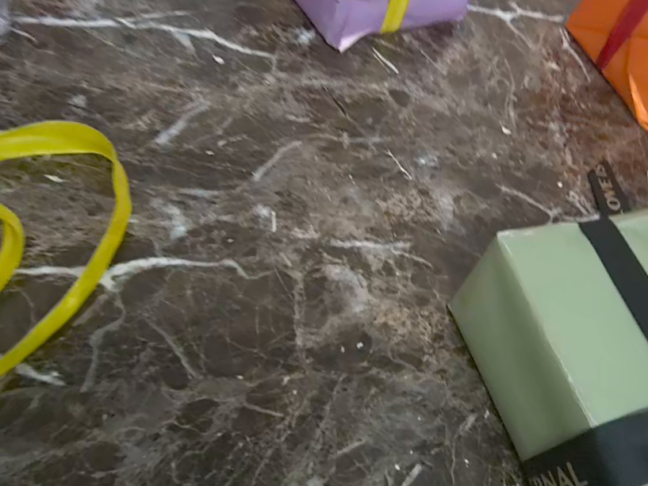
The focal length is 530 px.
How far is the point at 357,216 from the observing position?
1.039ft

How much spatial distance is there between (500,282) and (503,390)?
0.05 meters

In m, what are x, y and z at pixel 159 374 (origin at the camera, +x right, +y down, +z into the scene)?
(-0.067, 0.053, 0.252)

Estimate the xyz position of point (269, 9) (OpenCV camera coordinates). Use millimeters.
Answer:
(-36, -157, 397)

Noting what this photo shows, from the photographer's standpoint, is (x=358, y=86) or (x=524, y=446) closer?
(x=524, y=446)

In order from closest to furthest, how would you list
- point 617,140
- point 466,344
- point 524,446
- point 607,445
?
point 607,445 → point 524,446 → point 466,344 → point 617,140

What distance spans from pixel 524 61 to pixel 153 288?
348mm

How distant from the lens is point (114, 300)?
10.48 inches

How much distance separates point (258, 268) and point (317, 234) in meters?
0.04

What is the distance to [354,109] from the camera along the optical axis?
36.2 centimetres

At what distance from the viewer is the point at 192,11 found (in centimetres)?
37.7

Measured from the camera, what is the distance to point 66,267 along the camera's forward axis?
270mm

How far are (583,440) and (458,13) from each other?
344 millimetres

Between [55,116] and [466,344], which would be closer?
[466,344]

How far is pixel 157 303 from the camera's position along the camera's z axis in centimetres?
26.8

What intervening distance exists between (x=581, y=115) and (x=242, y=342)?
0.33 metres

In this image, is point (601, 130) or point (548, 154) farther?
point (601, 130)

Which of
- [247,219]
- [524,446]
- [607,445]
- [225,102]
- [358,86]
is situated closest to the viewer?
[607,445]

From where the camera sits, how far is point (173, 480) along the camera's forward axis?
0.759 ft

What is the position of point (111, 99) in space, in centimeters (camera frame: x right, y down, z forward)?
(-11.2, -7.5, 32.5)

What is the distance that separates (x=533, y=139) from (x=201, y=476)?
30.8cm

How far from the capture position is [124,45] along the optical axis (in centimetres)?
34.8

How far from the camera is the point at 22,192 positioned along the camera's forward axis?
0.28 metres
